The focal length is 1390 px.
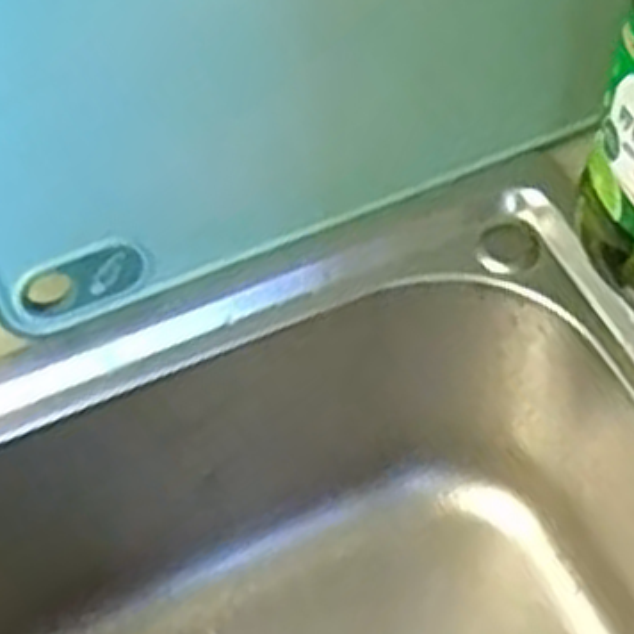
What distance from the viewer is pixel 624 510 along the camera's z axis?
69.5cm

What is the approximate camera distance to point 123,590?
76.8cm

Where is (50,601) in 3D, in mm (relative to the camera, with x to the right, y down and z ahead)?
(-139, 147, 754)

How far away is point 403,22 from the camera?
654mm

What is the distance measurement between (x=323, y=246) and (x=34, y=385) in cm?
15.4

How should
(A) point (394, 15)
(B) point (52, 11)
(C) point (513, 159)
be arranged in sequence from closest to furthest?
(B) point (52, 11) < (A) point (394, 15) < (C) point (513, 159)

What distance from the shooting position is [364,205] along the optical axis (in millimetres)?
713

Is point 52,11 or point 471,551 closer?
point 52,11

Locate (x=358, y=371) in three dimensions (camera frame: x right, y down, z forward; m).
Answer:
(0.022, 0.028, 0.727)

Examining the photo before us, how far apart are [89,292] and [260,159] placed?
10.5 centimetres

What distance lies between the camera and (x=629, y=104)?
57.8cm

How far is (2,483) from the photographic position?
666 millimetres

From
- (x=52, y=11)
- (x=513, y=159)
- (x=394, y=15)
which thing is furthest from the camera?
(x=513, y=159)

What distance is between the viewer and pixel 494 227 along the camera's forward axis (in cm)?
69.6

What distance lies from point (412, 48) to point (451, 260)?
108 mm

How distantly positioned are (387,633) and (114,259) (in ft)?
0.849

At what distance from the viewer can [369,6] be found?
644 mm

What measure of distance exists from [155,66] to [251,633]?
0.315 meters

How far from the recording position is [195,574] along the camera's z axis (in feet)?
2.542

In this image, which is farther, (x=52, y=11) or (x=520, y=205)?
(x=520, y=205)

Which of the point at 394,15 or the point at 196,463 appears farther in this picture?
the point at 196,463

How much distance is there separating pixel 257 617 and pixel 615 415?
22.6cm

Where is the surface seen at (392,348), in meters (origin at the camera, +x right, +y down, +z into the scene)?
(0.039, 0.016, 0.725)
